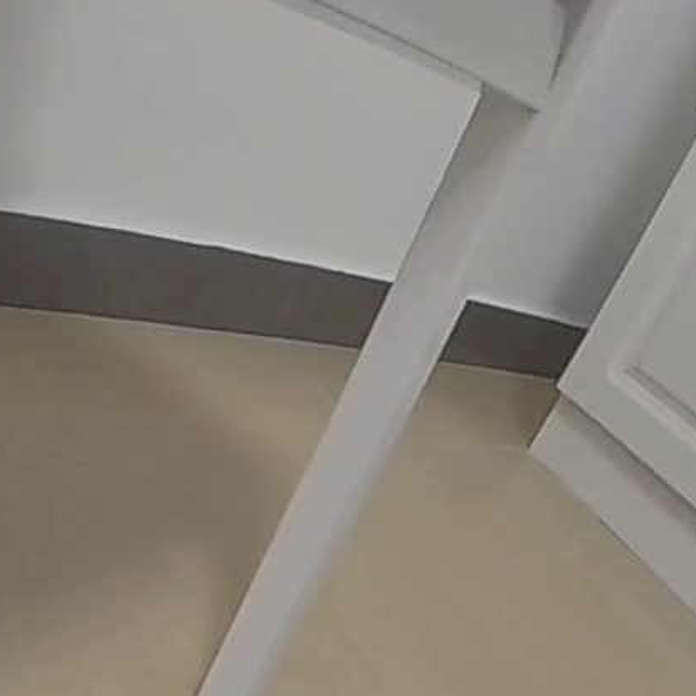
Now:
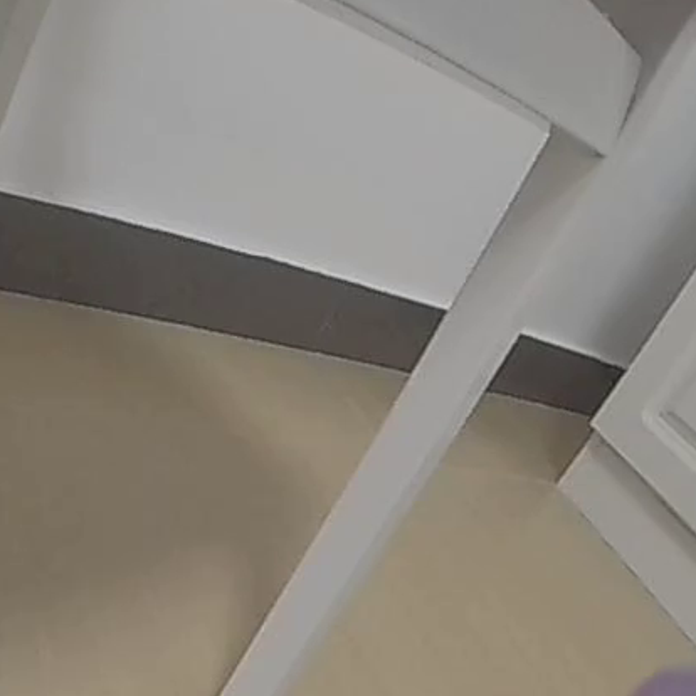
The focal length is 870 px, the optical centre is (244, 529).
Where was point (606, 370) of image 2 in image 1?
[567, 332]
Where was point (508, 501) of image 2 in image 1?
[479, 469]
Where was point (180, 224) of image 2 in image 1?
[130, 220]
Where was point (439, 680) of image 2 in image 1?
[423, 652]
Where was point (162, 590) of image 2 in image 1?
[138, 586]
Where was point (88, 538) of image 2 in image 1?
[60, 540]
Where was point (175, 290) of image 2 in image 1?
[130, 286]
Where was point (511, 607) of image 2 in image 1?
[490, 575]
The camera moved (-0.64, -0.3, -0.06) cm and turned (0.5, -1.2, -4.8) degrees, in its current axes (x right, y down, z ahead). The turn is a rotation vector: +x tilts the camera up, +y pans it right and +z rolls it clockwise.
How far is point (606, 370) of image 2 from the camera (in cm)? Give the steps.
Same point in image 1: (567, 332)
Lens distortion: too large to triangulate
Depth ≈ 122.7 cm
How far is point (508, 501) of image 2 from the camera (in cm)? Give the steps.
Same point in image 1: (479, 469)
Lens distortion: small
Without the rotation = (479, 469) rotated by (-0.5, 1.2, 4.8) degrees = (502, 497)
Parallax in x = 502 - 508 = -6 px, too small to triangulate
Depth ≈ 90.5 cm
